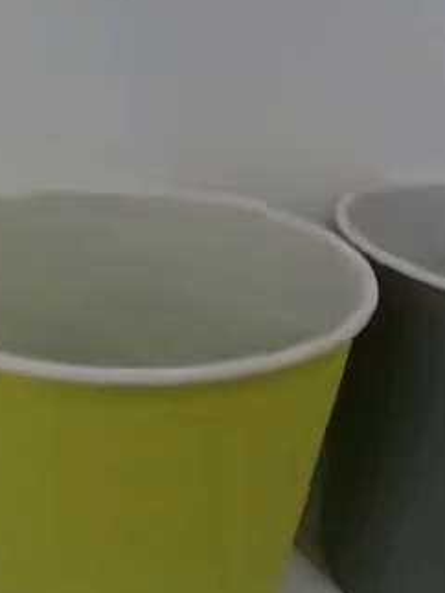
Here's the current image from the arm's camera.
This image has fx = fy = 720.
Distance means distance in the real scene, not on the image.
Checking: how far is point (177, 355) from point (385, 582)? Write numbers in words.
=> seven inches
What distance separates the light green bin at (127, 516) from the camera? Write numbers in words. Not visible? Then just say "not visible".
=> ten inches
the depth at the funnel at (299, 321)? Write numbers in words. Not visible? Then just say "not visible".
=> not visible
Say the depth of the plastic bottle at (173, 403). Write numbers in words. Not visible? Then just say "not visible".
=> not visible
